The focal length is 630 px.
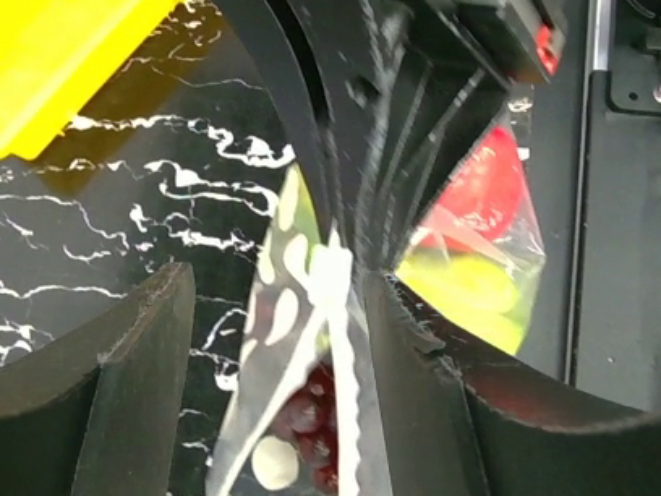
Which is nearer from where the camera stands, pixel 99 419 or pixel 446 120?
pixel 99 419

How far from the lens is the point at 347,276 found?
0.177 metres

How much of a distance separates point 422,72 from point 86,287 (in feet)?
1.256

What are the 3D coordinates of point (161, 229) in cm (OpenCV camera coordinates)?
(-13.1, -1.4, 48.3)

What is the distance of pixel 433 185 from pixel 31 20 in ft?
1.559

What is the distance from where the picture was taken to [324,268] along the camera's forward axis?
176mm

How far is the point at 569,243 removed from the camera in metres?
0.456

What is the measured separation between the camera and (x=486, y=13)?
0.145 metres

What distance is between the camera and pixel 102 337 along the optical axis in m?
0.098

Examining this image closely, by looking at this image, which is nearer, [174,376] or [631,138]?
[174,376]

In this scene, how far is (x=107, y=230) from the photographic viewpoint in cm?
48.7

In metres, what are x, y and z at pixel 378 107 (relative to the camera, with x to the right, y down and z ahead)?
(0.011, -0.033, 0.146)

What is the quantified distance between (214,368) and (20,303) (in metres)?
0.167

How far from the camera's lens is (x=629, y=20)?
46.7 cm

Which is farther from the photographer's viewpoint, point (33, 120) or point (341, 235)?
point (33, 120)

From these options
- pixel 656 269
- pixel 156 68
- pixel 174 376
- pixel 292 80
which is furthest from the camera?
pixel 156 68

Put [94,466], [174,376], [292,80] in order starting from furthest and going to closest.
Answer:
1. [292,80]
2. [174,376]
3. [94,466]

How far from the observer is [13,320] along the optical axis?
18.97 inches

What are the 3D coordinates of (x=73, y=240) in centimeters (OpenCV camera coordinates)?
(-20.4, -0.6, 48.8)

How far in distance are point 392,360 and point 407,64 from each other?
0.086 m

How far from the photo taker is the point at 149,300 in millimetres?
118

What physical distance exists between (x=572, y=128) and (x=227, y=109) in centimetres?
26.2

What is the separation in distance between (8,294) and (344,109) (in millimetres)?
428
